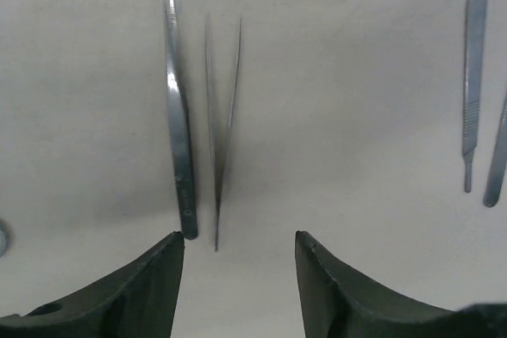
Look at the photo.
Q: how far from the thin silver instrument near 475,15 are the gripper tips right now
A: approx. 178 millimeters
